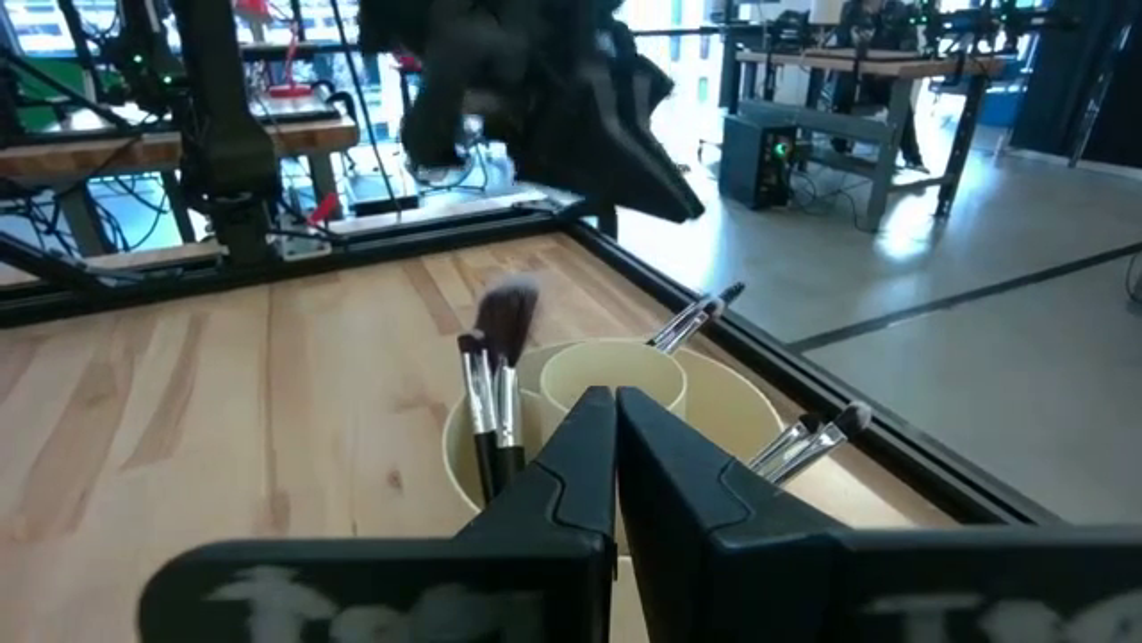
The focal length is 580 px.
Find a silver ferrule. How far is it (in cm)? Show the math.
Location: (509, 436)
Edges: (510, 368), (510, 445)
Size in the image = 445 - 368 = 77 px
True size ≈ 3.6 cm
Depth = focal length * true size / size in the image = 580 * 3.6 / 77 = 27.1 cm
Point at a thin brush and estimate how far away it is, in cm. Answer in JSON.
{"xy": [509, 302], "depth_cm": 27.8}
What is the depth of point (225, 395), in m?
0.444
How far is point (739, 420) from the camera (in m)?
0.287
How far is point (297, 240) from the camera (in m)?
0.671
